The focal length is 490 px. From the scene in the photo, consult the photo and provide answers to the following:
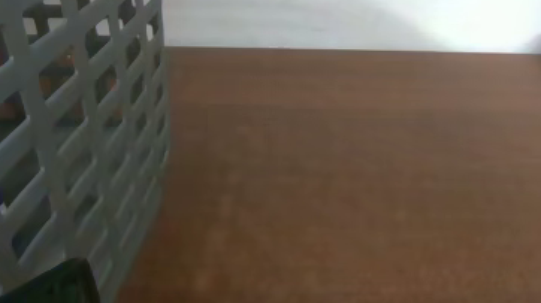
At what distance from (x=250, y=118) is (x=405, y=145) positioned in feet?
0.506

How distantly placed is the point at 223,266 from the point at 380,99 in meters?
0.257

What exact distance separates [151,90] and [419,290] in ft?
0.667

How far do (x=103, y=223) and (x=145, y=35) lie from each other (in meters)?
0.102

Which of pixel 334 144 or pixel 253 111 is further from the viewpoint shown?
pixel 253 111

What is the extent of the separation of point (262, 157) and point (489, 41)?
0.359m

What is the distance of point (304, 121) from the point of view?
18.61 inches

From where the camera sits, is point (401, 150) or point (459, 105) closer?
point (401, 150)

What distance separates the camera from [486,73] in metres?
0.531

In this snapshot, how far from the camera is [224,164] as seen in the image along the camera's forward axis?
424 millimetres

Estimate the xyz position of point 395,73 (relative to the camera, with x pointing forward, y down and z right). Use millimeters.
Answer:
(544, -90, 144)

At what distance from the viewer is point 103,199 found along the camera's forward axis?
0.805 feet

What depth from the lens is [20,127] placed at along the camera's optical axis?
0.170 metres

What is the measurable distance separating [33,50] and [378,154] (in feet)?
1.001

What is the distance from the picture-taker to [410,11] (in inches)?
22.93

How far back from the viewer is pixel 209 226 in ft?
1.193

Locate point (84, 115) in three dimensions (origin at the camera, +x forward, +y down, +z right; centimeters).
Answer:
(21.5, -1.6, -7.7)

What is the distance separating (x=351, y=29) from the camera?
611 millimetres

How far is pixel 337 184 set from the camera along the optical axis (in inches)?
15.41

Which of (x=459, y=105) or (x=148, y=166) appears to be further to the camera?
(x=459, y=105)

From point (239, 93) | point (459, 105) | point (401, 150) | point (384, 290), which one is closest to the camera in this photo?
point (384, 290)

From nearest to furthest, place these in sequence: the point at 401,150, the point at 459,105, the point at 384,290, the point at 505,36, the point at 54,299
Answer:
the point at 54,299, the point at 384,290, the point at 401,150, the point at 459,105, the point at 505,36

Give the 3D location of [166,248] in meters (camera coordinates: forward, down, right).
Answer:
(0.350, 0.065, -0.069)
